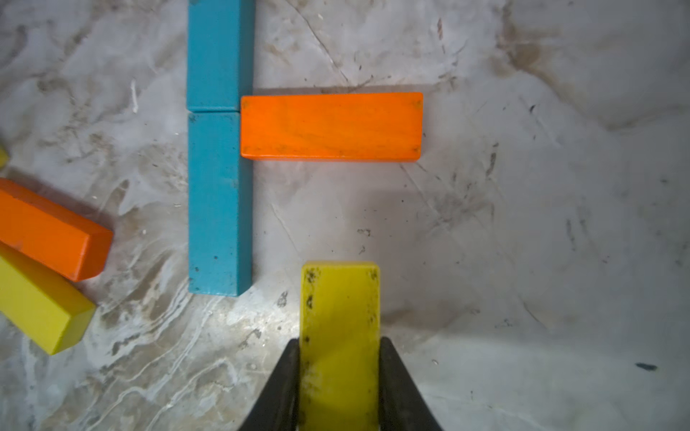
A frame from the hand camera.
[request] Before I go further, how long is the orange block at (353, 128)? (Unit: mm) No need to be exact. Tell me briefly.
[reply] It comes to about 88 mm.
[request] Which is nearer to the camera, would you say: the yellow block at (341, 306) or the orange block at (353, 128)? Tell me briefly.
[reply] The yellow block is the nearer one.
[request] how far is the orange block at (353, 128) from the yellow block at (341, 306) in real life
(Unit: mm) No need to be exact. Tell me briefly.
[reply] It's about 75 mm.
